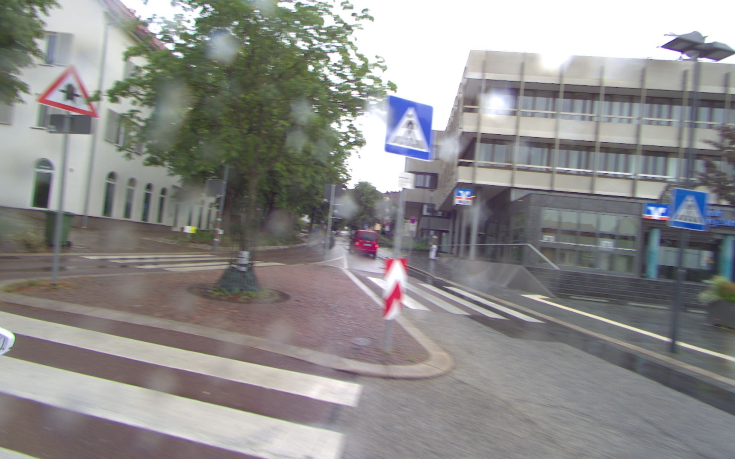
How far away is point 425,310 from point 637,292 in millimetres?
10742

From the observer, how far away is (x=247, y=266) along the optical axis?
7413 millimetres

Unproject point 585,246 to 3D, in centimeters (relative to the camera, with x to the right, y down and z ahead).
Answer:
(1173, 34, 2048)

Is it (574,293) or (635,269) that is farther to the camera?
(635,269)

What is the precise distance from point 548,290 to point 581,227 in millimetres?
8392

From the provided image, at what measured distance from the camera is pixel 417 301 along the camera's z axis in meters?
10.0

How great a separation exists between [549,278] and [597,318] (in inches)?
189

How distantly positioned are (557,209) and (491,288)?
8.40m

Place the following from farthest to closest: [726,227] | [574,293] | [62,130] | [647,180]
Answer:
[647,180] > [726,227] > [62,130] > [574,293]

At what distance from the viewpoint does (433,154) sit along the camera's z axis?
515 centimetres

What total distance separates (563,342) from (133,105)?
9086 millimetres

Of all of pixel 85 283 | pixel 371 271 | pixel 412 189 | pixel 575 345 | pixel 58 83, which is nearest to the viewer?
pixel 58 83

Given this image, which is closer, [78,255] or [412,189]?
[78,255]

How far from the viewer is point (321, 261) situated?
18.9m

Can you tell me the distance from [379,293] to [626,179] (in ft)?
75.2

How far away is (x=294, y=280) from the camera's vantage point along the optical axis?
10.8 m

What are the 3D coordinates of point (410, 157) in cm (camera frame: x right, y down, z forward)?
(55, -104, 498)

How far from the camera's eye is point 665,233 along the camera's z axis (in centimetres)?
2073

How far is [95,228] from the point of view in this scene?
19.5 metres

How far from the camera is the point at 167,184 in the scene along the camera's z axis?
25.9 metres

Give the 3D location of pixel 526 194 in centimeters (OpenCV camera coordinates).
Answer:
(1032, -286, 2473)

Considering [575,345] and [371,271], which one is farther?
[371,271]

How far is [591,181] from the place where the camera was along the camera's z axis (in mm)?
24282
